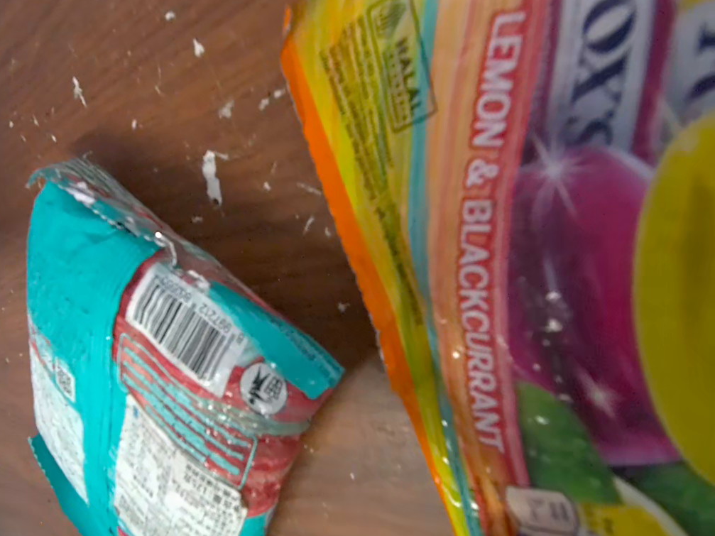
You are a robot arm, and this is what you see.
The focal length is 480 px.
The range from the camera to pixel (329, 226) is 12.8 centimeters.
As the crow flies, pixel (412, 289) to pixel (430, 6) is 4.8 centimeters.
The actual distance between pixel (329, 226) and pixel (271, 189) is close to 2.1 centimeters.
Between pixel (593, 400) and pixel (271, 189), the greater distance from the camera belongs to pixel (271, 189).
